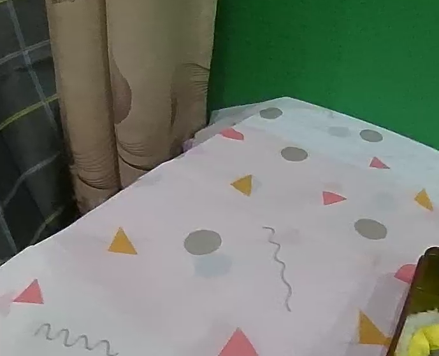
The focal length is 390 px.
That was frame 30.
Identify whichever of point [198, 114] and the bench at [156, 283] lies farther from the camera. point [198, 114]
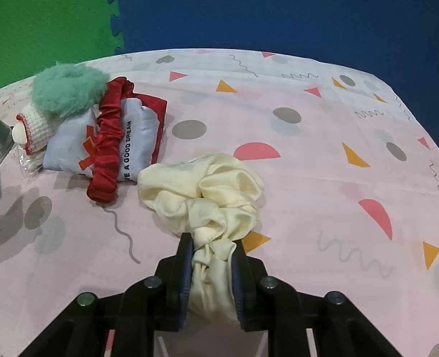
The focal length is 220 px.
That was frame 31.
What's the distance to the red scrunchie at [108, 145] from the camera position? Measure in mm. 149
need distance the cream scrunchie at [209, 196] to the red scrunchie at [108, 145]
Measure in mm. 88
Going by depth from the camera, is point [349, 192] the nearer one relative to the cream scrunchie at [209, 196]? No.
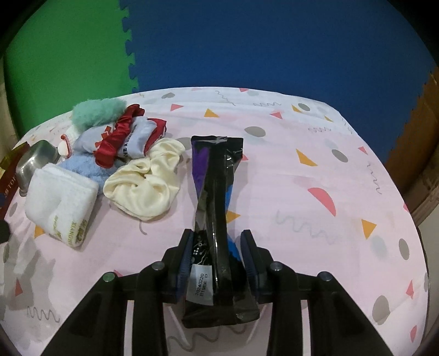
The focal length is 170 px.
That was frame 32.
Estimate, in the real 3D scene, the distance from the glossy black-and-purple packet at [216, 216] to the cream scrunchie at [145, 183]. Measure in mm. 74
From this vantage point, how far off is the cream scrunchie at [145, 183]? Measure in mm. 138
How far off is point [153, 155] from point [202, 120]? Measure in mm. 129
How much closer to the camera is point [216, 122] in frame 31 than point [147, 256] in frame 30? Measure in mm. 112
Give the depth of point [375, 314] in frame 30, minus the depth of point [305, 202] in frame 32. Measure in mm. 113
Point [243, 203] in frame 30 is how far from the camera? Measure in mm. 379
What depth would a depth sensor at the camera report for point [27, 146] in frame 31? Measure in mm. 136
